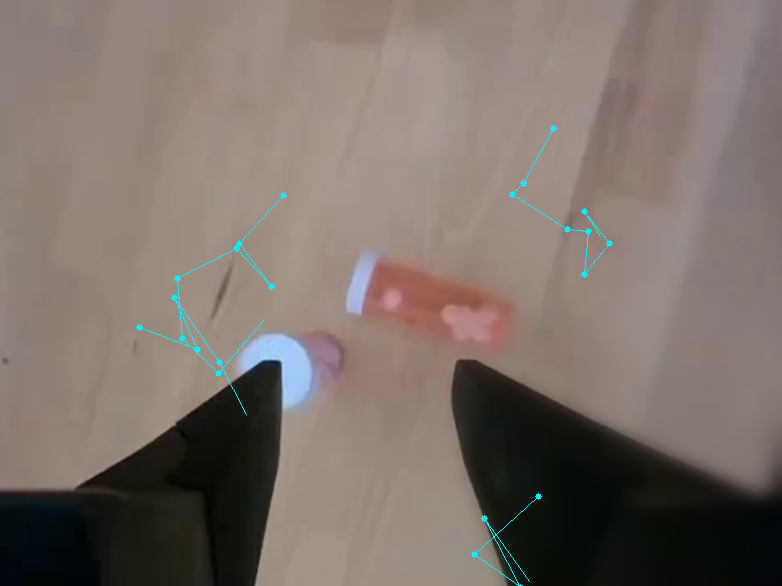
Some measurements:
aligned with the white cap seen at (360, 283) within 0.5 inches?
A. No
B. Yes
A
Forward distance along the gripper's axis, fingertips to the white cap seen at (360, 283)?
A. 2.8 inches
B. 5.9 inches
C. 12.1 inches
B
